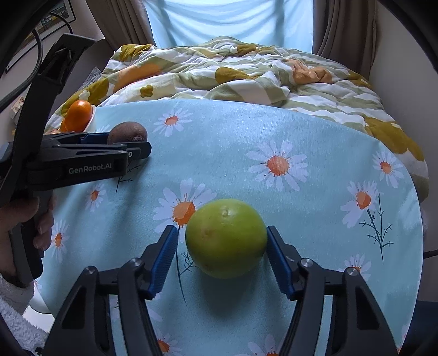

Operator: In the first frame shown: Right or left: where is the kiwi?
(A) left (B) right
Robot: A
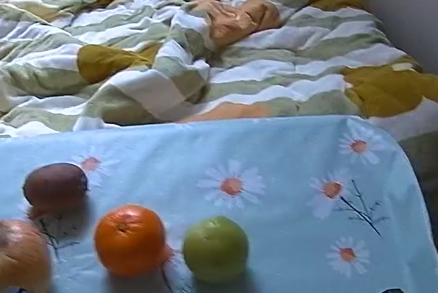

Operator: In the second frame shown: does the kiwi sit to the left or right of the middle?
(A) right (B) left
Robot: B
